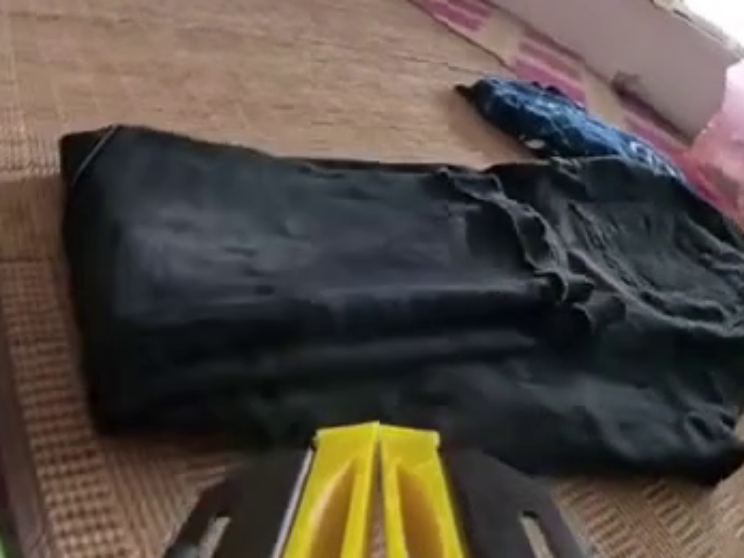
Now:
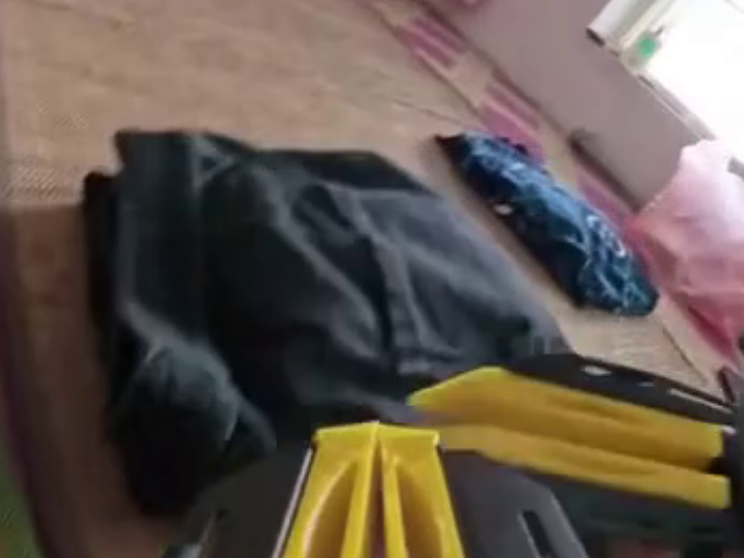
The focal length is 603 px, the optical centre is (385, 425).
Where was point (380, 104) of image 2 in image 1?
[393, 62]
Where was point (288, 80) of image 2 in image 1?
[289, 50]
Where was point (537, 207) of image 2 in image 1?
[569, 135]
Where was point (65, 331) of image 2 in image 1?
[29, 281]
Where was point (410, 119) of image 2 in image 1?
[428, 73]
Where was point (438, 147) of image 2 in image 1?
[459, 95]
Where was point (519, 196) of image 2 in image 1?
[549, 127]
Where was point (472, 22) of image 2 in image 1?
out of view
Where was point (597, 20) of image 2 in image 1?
out of view
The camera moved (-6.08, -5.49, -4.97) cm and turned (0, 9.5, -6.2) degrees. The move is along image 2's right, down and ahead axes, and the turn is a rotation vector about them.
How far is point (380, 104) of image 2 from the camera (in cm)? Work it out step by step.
In image 1: (393, 62)
Lens distortion: too large to triangulate
Estimated depth ~ 91.8 cm
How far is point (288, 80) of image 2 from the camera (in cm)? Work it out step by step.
In image 1: (289, 50)
Lens distortion: too large to triangulate
Estimated depth ~ 77.1 cm
